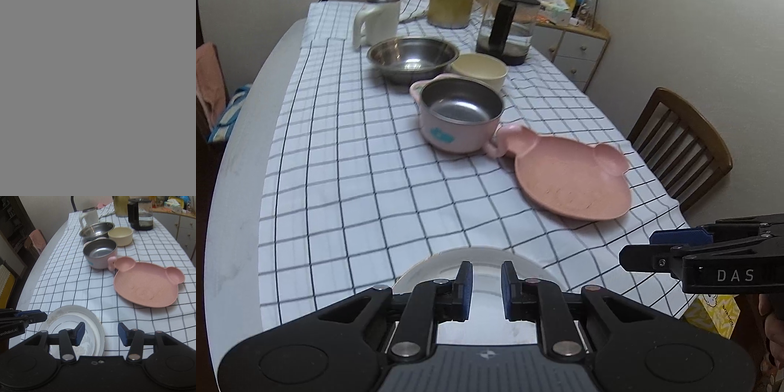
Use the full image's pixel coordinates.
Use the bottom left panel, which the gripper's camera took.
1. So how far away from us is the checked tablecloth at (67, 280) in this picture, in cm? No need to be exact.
41
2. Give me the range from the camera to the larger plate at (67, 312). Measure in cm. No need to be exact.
31
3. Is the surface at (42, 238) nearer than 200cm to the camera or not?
Yes
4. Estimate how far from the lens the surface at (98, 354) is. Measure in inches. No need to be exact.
9
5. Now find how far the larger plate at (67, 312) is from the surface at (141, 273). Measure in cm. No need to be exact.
26
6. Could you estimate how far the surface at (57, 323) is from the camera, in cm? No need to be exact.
31
